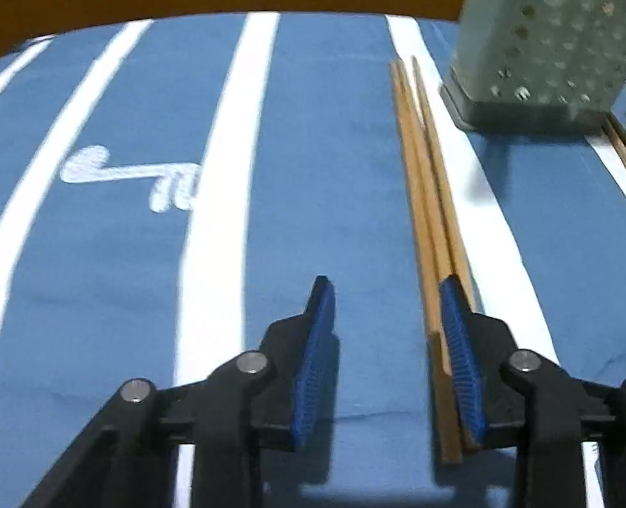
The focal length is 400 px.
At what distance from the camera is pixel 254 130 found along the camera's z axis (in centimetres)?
23.1

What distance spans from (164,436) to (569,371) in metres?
0.16

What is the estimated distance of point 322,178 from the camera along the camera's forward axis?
0.684ft

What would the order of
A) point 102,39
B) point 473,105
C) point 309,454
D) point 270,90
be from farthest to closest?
point 102,39 → point 270,90 → point 473,105 → point 309,454

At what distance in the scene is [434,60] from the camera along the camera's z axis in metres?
0.28

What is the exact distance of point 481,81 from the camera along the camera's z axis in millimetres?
204

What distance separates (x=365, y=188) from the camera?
0.669 ft

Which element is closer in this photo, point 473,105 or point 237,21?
point 473,105

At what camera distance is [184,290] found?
17.0 cm

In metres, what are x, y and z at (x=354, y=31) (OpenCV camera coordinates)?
(0.031, -0.196, 0.309)

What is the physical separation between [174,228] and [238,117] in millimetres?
91

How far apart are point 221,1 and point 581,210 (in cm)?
142.9

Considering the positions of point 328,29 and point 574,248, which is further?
point 328,29

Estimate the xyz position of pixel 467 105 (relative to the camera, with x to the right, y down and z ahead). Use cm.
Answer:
(9.7, -9.3, 22.3)

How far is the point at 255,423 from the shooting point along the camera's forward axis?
0.239ft

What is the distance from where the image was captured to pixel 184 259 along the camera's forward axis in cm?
18.0

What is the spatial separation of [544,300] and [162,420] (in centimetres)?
16.6

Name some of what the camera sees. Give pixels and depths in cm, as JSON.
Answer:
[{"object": "blue striped tablecloth", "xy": [134, 223], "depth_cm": 19.0}, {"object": "grey-green perforated utensil holder", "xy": [561, 30], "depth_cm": 16.6}]
